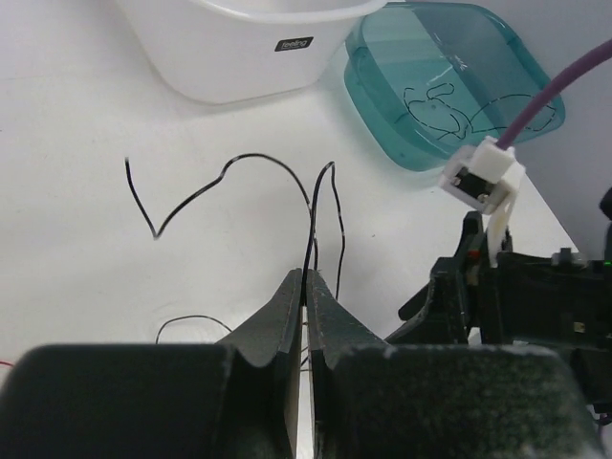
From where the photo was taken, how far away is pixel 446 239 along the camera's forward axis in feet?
1.618

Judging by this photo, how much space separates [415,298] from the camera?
34.2 cm

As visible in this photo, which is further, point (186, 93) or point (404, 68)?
point (404, 68)

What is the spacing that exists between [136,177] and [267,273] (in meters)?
0.158

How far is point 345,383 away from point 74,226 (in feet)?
1.180

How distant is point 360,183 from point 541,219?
328 millimetres

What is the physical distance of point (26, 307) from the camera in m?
0.289

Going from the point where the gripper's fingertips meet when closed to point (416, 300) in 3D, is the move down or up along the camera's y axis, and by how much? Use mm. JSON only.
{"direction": "down", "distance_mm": 42}

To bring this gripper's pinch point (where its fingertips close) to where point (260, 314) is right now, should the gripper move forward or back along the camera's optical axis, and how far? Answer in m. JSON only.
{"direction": "back", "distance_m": 0.051}

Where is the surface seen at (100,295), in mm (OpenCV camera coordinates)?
(-174, 50, 313)

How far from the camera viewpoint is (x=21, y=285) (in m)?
0.294

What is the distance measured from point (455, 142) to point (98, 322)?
1.741 feet

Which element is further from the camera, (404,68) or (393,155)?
(404,68)

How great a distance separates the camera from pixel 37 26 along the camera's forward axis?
385mm

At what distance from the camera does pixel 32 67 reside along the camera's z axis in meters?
0.367

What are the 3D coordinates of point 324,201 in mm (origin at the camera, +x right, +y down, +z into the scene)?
(19, -40, 440)

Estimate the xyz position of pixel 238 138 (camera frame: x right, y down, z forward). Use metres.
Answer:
(-0.079, -0.111, 0.428)

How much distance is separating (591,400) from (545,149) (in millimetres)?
447

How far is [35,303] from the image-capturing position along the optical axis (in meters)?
0.293

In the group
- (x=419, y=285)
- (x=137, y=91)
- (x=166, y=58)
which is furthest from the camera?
(x=419, y=285)

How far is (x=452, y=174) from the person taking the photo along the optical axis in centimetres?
22.9

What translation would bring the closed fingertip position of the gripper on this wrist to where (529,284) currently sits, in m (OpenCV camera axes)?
(0.136, 0.013, 0.076)

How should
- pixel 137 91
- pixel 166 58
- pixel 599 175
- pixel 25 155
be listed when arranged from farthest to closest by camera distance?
pixel 599 175, pixel 137 91, pixel 166 58, pixel 25 155

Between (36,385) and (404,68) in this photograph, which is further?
(404,68)

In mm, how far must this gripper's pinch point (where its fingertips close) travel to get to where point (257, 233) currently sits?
248

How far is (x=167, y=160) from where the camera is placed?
0.384 meters

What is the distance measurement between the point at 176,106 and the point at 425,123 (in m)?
0.359
